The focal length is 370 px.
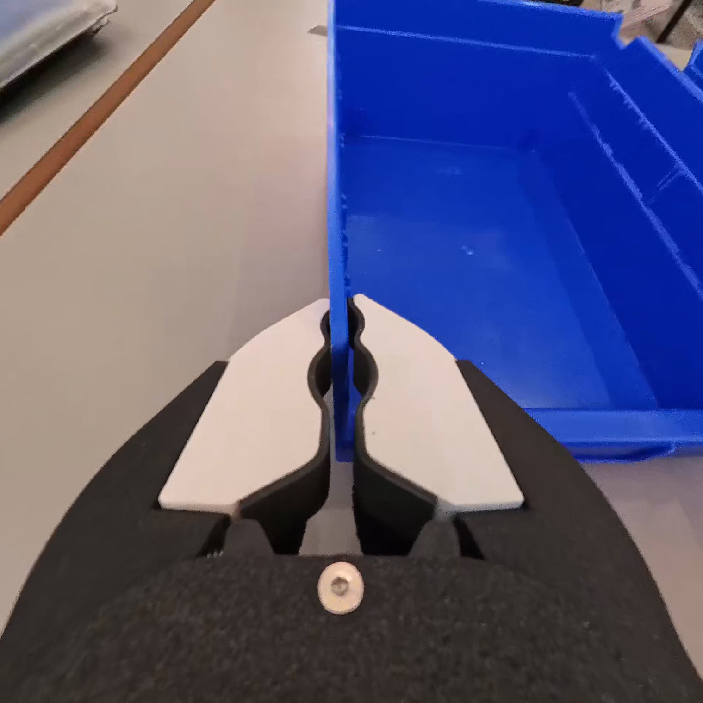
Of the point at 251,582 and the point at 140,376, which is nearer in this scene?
the point at 251,582

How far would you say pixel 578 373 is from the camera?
22.8 centimetres

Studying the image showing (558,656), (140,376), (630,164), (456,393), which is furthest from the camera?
(630,164)

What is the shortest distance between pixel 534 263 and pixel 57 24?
454 millimetres

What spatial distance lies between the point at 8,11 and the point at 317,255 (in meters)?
0.367

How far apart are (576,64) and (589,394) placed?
0.245 m

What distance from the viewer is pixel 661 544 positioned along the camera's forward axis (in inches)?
7.40

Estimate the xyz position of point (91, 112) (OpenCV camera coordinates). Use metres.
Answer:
(-0.228, -0.211, 0.310)

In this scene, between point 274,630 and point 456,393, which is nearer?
point 274,630

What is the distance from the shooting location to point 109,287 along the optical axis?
0.722 feet

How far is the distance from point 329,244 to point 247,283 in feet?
0.393

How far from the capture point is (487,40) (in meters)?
0.258

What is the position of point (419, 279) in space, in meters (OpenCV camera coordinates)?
(0.046, -0.050, 0.249)

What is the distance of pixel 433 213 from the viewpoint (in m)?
0.280

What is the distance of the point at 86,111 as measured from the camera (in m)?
0.305

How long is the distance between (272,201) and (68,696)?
274mm

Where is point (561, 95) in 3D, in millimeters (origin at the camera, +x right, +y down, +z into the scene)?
(167, -205, 286)

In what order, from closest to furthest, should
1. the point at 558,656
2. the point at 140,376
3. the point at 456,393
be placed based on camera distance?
the point at 558,656 → the point at 456,393 → the point at 140,376

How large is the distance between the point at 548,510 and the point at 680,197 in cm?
23.9

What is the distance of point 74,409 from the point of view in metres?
0.185

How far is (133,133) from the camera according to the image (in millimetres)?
288

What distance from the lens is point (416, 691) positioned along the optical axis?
0.043 m
